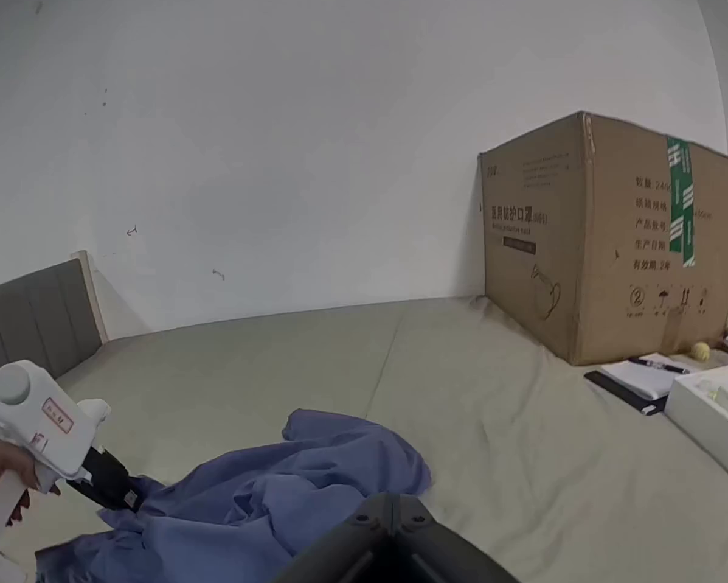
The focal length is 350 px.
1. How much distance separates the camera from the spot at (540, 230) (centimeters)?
72.1 cm
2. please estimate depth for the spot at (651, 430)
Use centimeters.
35.9 cm
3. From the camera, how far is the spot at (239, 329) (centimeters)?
104.1 cm
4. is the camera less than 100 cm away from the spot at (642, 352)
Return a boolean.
True
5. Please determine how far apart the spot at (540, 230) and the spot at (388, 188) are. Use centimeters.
54.0 cm
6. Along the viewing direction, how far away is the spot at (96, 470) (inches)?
9.7 in
